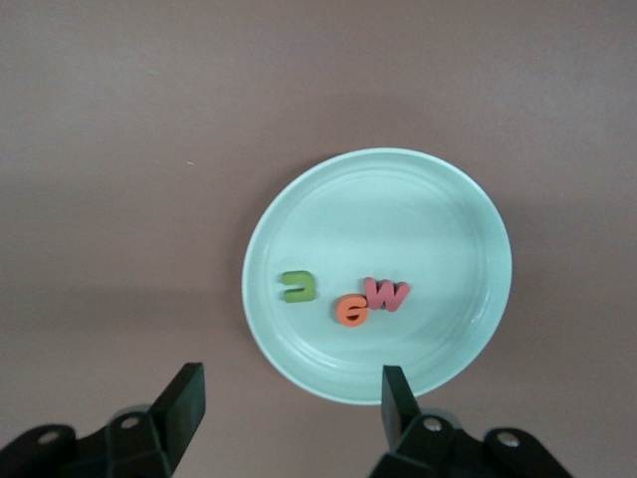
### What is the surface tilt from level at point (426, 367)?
39°

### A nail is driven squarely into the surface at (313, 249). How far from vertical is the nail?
4°

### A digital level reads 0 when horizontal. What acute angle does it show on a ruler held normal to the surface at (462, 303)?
67°

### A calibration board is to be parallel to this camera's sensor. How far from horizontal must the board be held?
14°

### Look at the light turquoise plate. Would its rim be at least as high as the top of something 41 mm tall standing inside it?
No

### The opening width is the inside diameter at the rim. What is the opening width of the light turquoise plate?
191 mm

